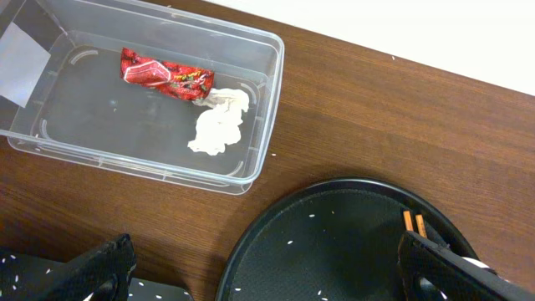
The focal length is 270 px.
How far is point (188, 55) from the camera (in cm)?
40.8
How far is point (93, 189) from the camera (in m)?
0.350
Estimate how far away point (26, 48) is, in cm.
32.9
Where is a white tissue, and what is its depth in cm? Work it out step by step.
Position in the image: (227, 100)
Edges: (214, 154), (222, 89)
Size in pixels = sqrt((222 - 214)^2 + (154 - 89)^2) = 65 px
True size: about 9.3 cm
Depth = focal length * true size / size in pixels = 270 * 9.3 / 65 = 38.6 cm
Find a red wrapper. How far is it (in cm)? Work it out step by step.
Position in the image: (182, 82)
Edges: (121, 65), (210, 88)
Size in pixels = sqrt((210 - 121)^2 + (88 - 65)^2) = 92 px
True size: about 13.2 cm
Depth = focal length * true size / size in pixels = 270 * 13.2 / 92 = 38.7 cm
